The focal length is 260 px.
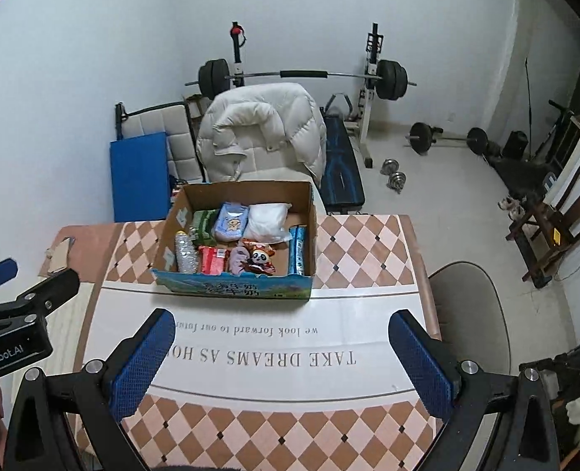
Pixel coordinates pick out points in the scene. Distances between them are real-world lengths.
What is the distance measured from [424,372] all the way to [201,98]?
7.153 ft

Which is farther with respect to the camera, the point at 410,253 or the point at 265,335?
the point at 410,253

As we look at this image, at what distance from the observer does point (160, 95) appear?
1405 millimetres

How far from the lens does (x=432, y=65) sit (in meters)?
1.685

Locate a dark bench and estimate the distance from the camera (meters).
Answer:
[341,171], 1.718 meters

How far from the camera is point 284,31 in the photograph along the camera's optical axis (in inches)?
60.75

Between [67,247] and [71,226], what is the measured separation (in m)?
0.120

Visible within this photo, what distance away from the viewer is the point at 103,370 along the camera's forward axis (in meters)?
0.062

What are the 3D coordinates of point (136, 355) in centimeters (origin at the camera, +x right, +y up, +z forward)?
(-5.7, -4.5, 7.6)

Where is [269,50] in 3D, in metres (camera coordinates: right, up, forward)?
(-0.144, 1.477, 1.665)

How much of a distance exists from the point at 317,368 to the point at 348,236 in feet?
1.123

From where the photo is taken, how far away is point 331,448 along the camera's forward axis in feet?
1.201

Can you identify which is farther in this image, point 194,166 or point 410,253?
point 194,166

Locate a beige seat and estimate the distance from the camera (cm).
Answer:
[467,313], 45.3 cm

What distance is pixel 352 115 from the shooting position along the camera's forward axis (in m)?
2.111

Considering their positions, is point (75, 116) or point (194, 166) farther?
point (194, 166)

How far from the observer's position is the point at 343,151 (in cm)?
184.7

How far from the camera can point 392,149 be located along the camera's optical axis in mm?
2122

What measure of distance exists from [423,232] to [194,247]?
1.516 meters
